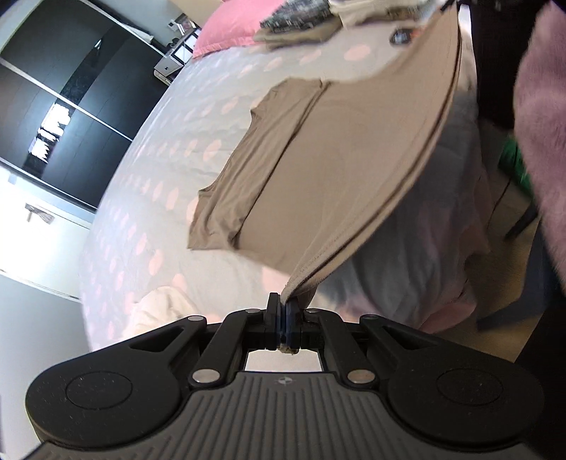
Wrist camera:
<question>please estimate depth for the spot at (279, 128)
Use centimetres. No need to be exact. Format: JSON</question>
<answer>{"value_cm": 49}</answer>
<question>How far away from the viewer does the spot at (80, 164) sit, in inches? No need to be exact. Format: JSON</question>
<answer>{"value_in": 74}</answer>
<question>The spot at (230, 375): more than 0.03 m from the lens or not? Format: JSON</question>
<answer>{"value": true}</answer>
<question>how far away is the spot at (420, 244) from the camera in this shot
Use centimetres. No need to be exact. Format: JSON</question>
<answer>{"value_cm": 27}</answer>
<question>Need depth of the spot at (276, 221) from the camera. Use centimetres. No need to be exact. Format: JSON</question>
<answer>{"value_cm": 40}</answer>
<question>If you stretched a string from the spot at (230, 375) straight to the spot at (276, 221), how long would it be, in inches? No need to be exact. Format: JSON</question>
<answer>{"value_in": 14}</answer>
